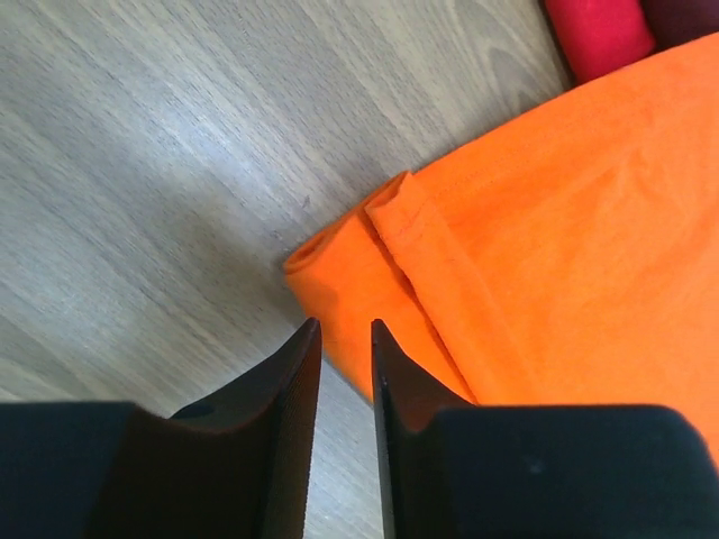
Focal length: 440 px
how far is the pinched orange cloth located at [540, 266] in front of gripper along the direction its pointing
Report lengths in m. 0.056
left or right for the pinched orange cloth right
